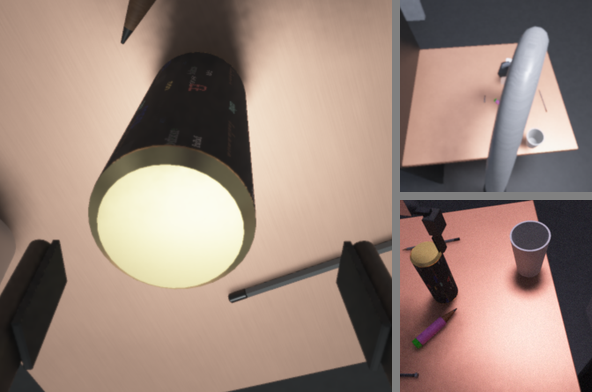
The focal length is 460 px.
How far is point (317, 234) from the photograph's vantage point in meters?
0.295

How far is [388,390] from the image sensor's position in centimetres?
142.1

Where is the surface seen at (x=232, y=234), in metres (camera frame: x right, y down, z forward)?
(0.011, 0.012, 0.139)

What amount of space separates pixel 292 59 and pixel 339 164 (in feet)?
0.228

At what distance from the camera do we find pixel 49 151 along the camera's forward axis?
0.916ft

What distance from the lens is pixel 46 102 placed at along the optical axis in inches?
10.40

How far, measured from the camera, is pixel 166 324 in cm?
34.3

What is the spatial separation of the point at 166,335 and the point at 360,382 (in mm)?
1282

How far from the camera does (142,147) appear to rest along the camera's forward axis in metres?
0.133

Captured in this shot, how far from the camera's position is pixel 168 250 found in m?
0.144

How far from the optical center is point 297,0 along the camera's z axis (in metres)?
0.228

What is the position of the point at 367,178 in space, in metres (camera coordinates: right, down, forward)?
(0.104, -0.011, 0.273)

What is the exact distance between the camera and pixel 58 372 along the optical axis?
0.379m

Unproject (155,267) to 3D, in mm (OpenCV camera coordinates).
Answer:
(-13, 23, 147)
